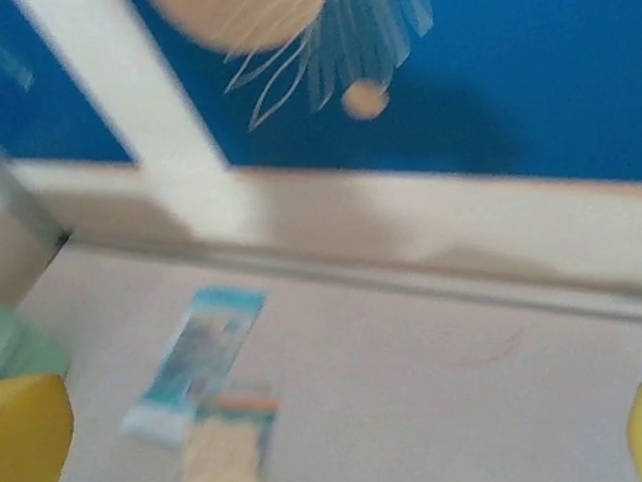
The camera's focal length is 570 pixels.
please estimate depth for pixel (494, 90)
I'd say 16.0 inches.
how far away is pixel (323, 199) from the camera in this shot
Its depth is about 23.3 inches.
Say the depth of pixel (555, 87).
It's about 15.2 inches away.
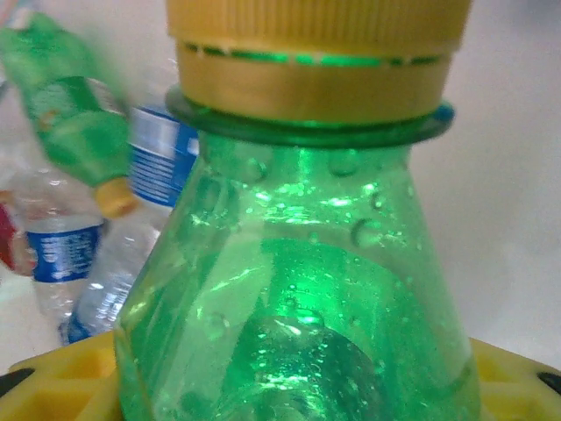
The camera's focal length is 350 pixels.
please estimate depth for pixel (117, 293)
I'd say 8.6 inches.
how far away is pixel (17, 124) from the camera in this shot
Its depth is about 14.5 inches.
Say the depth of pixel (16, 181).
It's about 11.7 inches away.
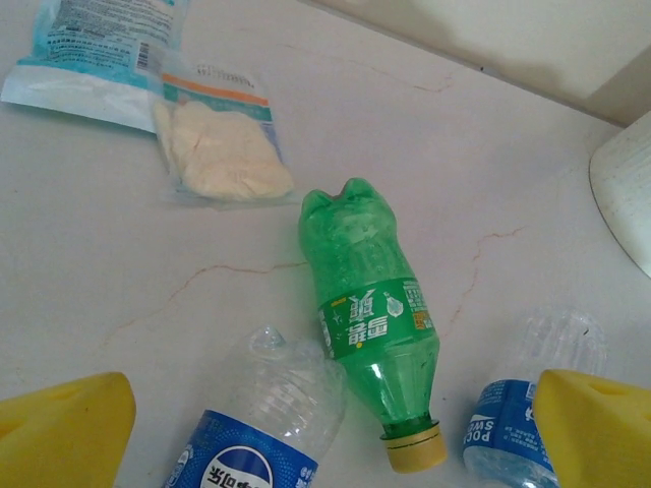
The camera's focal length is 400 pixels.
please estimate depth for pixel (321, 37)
I'd say 14.9 inches.
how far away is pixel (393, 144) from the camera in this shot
Its depth is about 13.9 inches.
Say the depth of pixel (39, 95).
It's about 8.9 inches away.
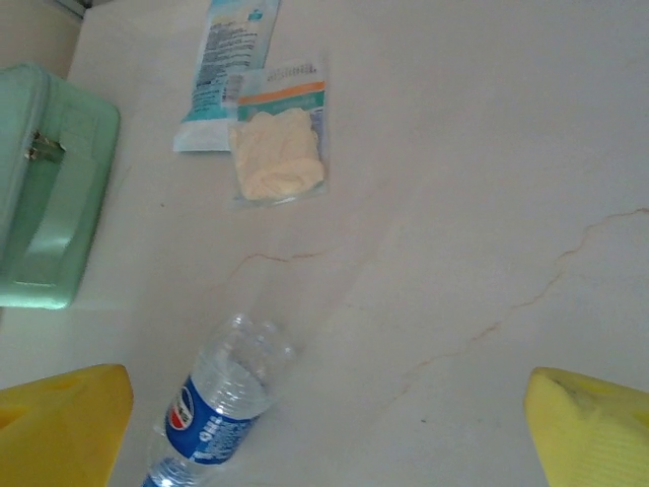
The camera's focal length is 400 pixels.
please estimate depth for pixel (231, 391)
I'd say 9.6 inches.
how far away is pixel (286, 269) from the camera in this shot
Its depth is about 11.9 inches.
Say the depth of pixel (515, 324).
It's about 8.5 inches away.
